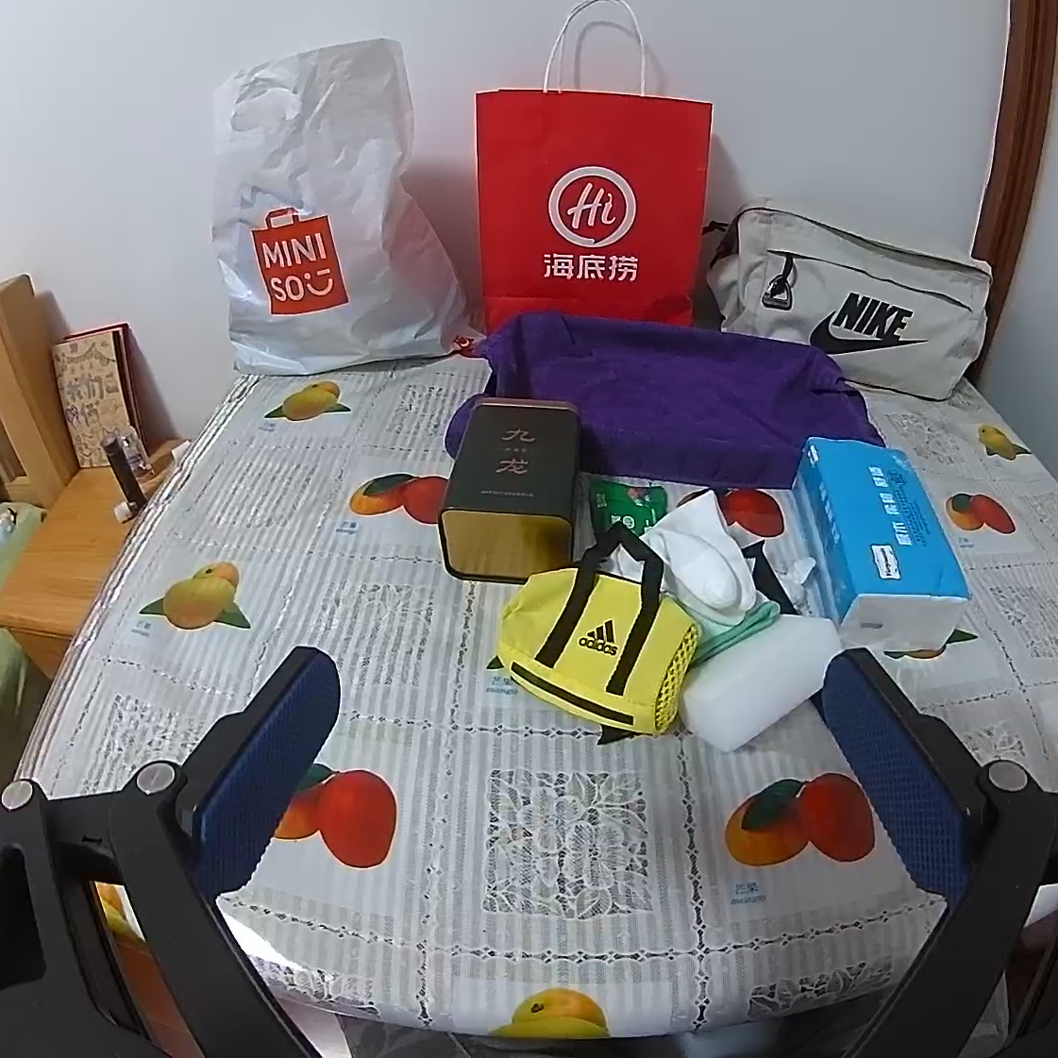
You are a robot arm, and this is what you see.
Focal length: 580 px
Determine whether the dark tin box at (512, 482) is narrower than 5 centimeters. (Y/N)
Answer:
N.
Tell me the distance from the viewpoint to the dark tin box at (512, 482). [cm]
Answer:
34.7 centimeters.
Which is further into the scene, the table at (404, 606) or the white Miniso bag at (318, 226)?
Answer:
The white Miniso bag.
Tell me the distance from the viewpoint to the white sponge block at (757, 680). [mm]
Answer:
267 millimeters.
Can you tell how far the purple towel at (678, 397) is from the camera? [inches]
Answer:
21.4 inches.
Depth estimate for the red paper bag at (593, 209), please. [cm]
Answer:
52.6 centimeters.
